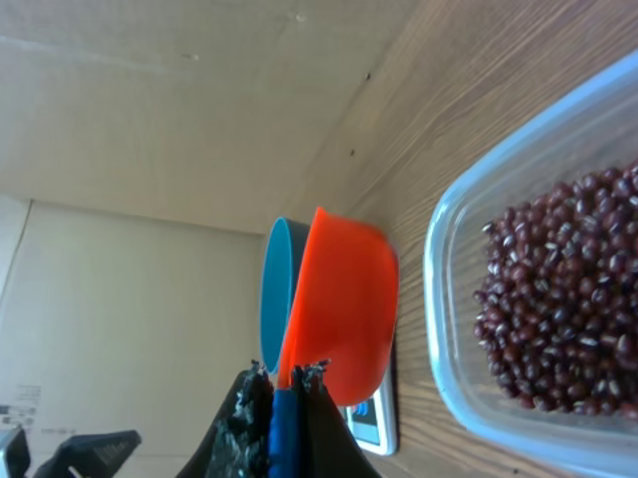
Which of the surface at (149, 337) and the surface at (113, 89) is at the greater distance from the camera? surface at (149, 337)
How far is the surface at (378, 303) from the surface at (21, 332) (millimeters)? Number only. 1187
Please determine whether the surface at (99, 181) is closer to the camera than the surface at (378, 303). no
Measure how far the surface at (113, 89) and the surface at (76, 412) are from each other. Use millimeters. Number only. 841
